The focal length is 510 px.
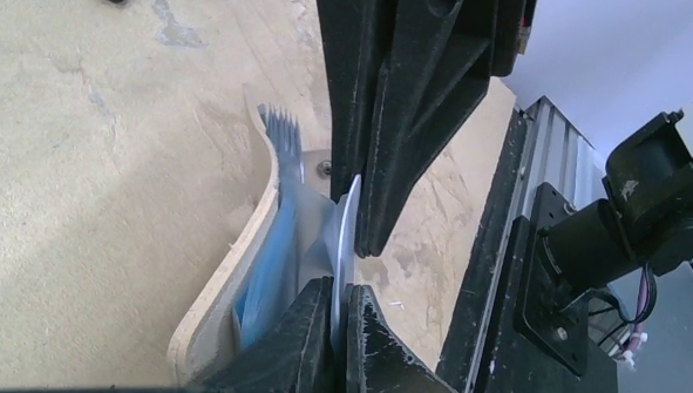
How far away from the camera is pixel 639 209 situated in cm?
34.1

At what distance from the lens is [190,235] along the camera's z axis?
0.808 feet

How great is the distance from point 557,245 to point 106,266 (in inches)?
13.17

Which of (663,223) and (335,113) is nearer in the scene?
(335,113)

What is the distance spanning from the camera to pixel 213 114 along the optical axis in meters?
0.299

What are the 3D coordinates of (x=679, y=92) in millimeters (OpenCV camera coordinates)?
(399, -125, 588)

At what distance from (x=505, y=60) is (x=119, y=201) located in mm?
177

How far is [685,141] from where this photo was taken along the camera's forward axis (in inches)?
13.03

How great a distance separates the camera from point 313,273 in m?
0.142

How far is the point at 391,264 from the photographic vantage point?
0.320m

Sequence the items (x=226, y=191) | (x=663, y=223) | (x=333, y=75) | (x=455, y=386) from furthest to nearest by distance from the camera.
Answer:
(x=663, y=223) → (x=455, y=386) → (x=226, y=191) → (x=333, y=75)

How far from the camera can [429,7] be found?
0.129 m

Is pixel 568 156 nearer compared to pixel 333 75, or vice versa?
pixel 333 75

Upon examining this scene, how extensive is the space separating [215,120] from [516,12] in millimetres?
190

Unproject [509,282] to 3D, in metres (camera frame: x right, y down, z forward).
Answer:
(0.124, 0.065, 0.378)

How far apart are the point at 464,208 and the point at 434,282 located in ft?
0.310

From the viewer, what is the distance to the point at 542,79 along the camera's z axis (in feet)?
2.113

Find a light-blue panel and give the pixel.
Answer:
[269, 265]
